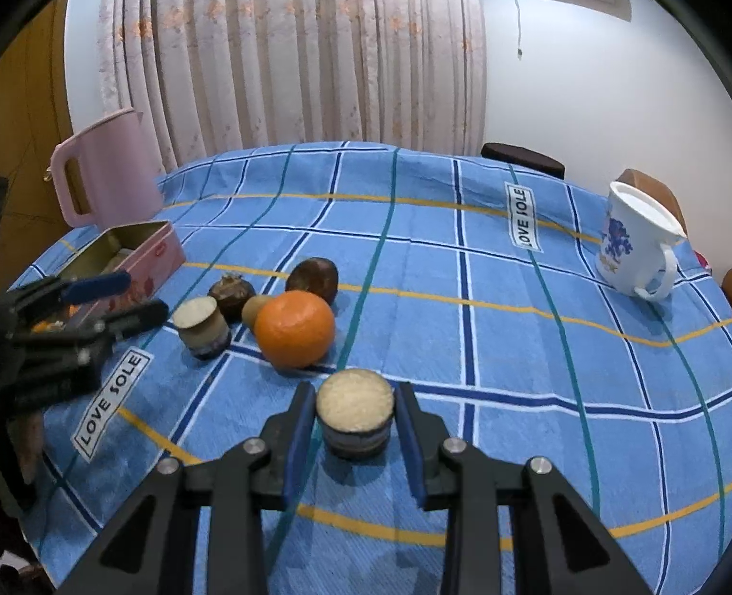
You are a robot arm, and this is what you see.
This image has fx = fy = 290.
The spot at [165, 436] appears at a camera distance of 124 millimeters.
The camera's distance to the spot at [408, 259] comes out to 252 millimeters.
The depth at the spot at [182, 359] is 169 millimeters.
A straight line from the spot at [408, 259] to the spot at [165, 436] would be 227 millimeters long.
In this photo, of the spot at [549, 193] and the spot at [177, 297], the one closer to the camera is the spot at [177, 297].
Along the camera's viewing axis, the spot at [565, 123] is 1577 millimeters out.
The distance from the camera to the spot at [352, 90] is 1146 millimeters.
